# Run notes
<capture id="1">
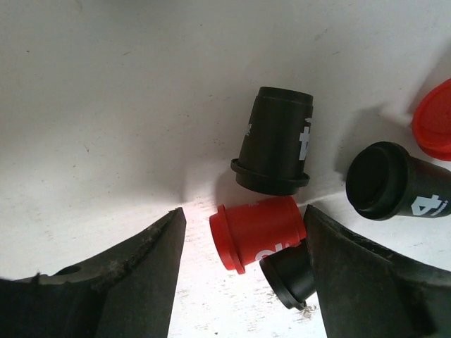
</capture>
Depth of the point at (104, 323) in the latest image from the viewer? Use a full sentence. The point at (104, 323) in the latest image sits 0.062 metres from the camera.
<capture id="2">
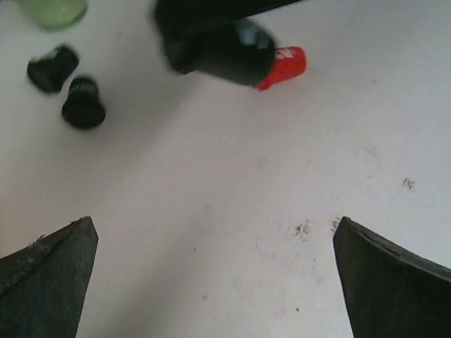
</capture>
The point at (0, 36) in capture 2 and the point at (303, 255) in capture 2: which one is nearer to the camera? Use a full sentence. Between the point at (0, 36) in capture 2 and the point at (303, 255) in capture 2, the lens is nearest to the point at (303, 255) in capture 2.
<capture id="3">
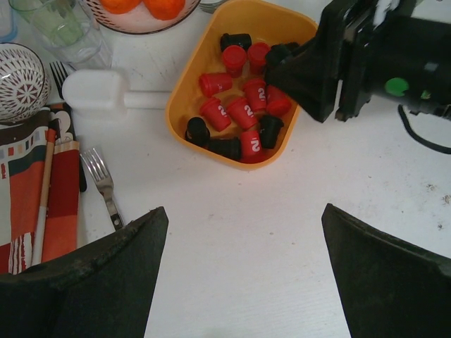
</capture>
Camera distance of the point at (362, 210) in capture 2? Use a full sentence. Along the camera's viewing axis, the point at (362, 210) in capture 2 is 0.312 metres out.
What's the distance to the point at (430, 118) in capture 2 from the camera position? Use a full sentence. The camera depth at the point at (430, 118) in capture 2 is 0.350 metres.
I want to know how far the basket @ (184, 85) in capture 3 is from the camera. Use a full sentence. The distance from the camera to the basket @ (184, 85) in capture 3 comes out to 0.376 metres.
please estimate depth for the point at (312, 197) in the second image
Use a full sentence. The point at (312, 197) in the second image lies at roughly 0.317 metres from the camera.
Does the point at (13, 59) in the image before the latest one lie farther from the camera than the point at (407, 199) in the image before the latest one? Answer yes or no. yes
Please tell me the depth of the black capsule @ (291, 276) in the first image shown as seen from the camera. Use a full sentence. Seen from the camera, the black capsule @ (291, 276) in the first image shown lies at a depth of 0.137 metres.
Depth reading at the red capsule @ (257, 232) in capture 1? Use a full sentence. The red capsule @ (257, 232) in capture 1 lies at roughly 0.129 metres from the camera.
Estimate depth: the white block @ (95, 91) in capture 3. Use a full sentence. The camera sees the white block @ (95, 91) in capture 3 at a depth of 0.389 metres.
